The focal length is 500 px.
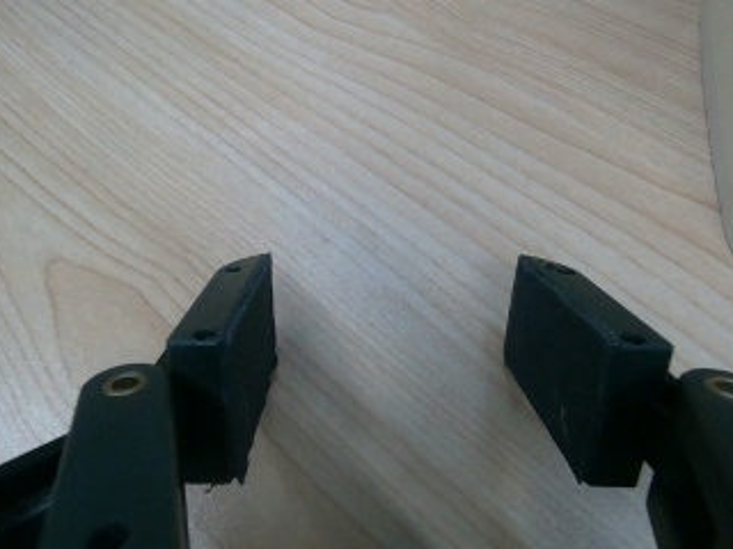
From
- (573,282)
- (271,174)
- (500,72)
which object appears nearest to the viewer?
(573,282)

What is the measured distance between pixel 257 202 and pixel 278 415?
0.183ft

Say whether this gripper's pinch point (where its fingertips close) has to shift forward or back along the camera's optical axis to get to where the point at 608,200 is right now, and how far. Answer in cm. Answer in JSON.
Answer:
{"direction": "forward", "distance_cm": 2.0}

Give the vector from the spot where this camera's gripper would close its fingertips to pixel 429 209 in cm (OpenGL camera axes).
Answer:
(1.3, 2.3, -1.7)

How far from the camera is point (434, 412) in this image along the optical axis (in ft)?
0.34

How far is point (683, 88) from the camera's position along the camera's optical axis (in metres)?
0.16

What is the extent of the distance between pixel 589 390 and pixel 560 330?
11 millimetres

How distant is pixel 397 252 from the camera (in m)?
0.12

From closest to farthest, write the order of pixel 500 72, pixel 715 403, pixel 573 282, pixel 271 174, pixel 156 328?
pixel 715 403
pixel 573 282
pixel 156 328
pixel 271 174
pixel 500 72

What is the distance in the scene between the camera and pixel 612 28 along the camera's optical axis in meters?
0.17

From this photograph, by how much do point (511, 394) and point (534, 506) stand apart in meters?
0.02

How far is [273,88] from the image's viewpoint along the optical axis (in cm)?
15.1

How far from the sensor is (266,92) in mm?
149

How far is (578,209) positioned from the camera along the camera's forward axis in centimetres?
13.1

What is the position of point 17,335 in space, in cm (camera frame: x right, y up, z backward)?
(-7.8, -1.4, -10.7)

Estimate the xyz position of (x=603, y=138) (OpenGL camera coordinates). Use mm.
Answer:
(67, 39, -144)

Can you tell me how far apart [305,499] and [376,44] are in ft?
0.45

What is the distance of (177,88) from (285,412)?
106 millimetres

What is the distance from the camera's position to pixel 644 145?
0.469ft

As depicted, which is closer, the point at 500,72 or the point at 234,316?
the point at 234,316

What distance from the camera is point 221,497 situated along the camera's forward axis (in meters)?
0.09

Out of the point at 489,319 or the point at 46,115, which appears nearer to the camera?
the point at 489,319

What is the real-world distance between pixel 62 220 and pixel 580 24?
6.79 inches

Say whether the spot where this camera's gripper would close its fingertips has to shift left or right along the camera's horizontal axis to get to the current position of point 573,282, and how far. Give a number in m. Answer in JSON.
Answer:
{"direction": "right", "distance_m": 0.030}

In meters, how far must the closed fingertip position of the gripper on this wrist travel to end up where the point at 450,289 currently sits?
0.02

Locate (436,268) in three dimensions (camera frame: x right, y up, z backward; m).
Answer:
(0.017, 0.001, -0.120)

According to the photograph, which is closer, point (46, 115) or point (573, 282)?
point (573, 282)
